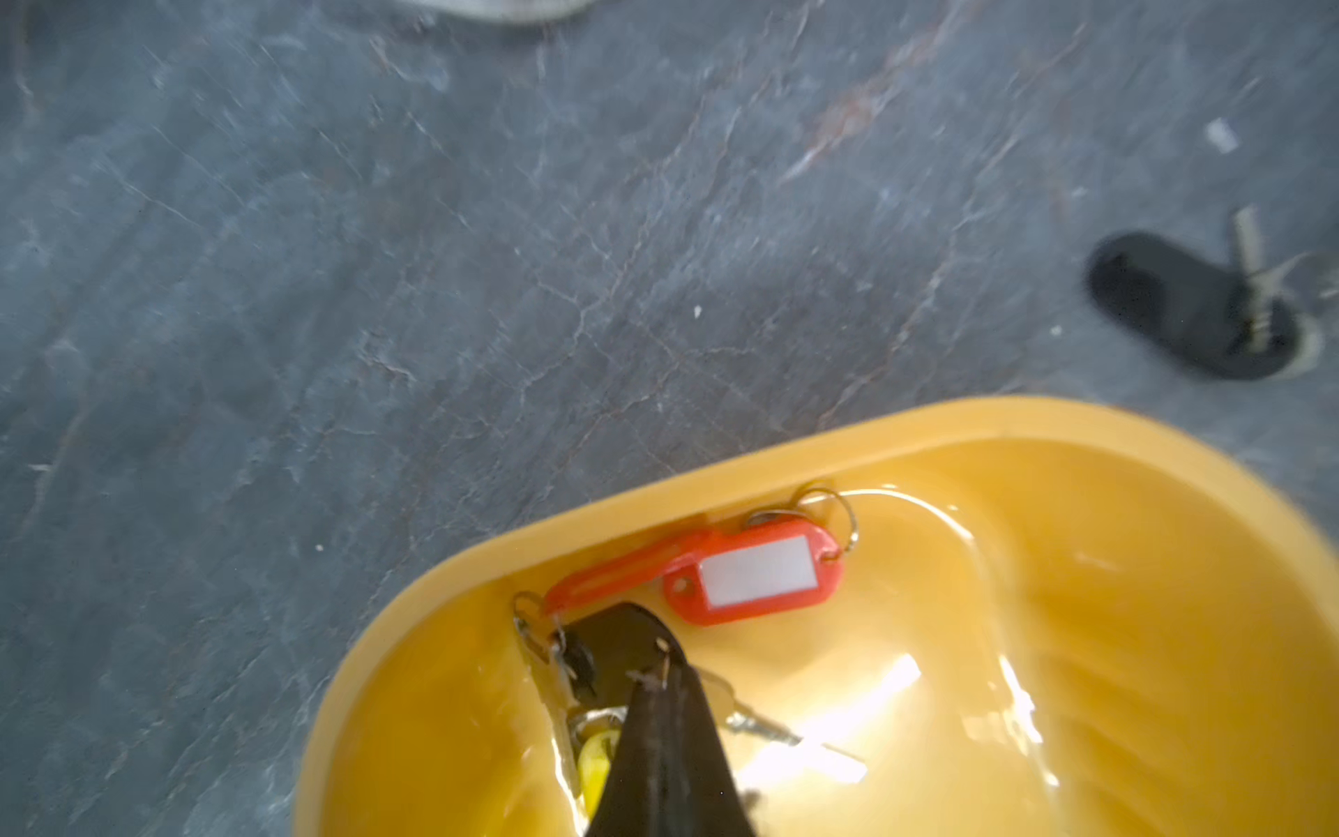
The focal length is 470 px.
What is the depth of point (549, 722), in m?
0.13
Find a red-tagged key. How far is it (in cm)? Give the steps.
Pixel: (764, 570)
Opposite edges: (687, 533), (700, 625)
Span in the image = sqrt((700 - 687)^2 + (625 - 533)^2) = 93 px
Actual span: about 2.4 cm
Depth = focal length * actual span / span in the image = 470 * 2.4 / 93 = 12.1 cm
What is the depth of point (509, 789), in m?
0.12
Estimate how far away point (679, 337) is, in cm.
13.9
